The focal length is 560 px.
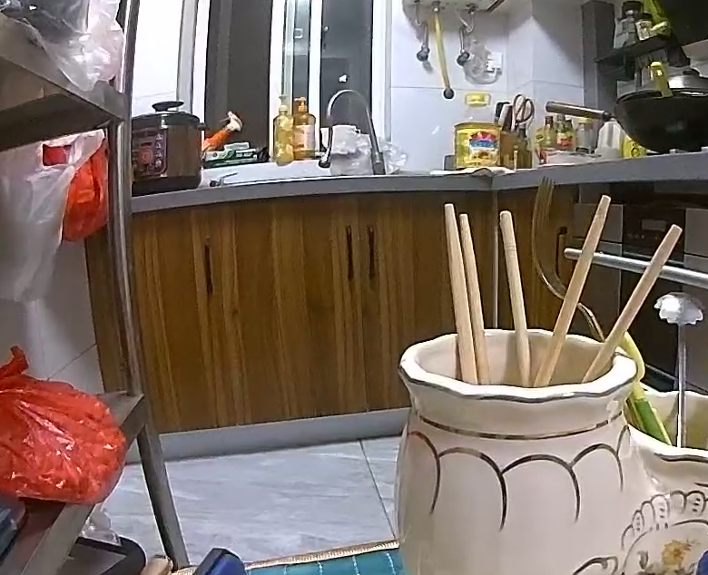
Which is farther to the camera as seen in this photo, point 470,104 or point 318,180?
point 470,104

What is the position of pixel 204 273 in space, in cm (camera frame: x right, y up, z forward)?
(-42.4, 5.1, 155.6)

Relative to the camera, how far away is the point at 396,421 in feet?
5.497

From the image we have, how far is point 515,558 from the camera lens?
155 mm

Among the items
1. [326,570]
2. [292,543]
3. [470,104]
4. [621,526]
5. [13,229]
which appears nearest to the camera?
[621,526]

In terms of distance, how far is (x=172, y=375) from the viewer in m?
1.580

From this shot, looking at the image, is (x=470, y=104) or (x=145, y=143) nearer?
(x=145, y=143)

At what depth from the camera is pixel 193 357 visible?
1581 millimetres

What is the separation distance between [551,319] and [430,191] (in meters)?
0.537

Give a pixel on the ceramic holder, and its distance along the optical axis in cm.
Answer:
(565, 524), 15.4 cm

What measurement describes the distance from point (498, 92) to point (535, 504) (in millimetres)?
2169

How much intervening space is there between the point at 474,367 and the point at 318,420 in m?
1.483

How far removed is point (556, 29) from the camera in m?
1.866

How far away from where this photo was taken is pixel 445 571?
169 mm

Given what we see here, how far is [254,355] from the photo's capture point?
1601 millimetres

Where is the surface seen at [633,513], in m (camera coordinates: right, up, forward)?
(0.097, -0.078, 0.167)

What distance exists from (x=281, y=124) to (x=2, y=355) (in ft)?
4.692

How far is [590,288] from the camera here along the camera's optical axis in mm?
1094
